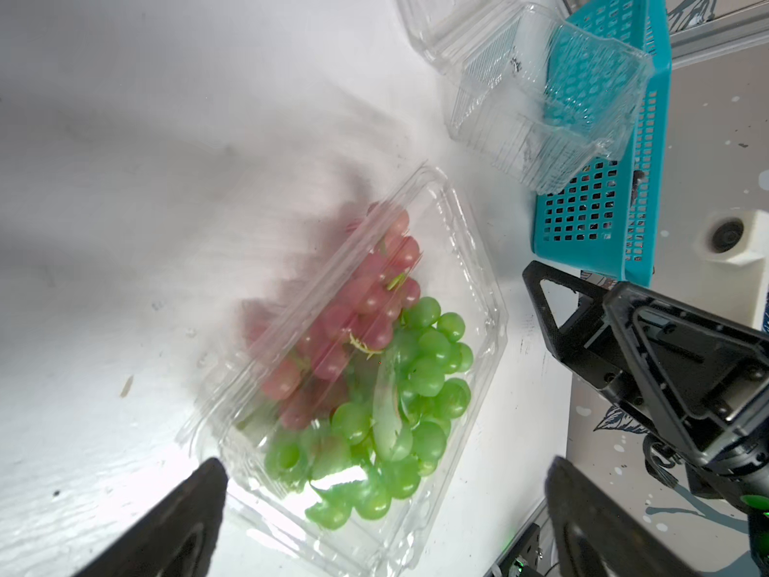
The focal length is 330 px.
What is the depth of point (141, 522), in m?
0.070
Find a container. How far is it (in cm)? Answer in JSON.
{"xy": [546, 90], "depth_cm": 41.9}
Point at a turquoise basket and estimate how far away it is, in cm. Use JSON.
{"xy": [597, 220], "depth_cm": 36.3}
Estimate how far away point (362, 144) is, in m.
0.213
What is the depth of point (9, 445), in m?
0.112
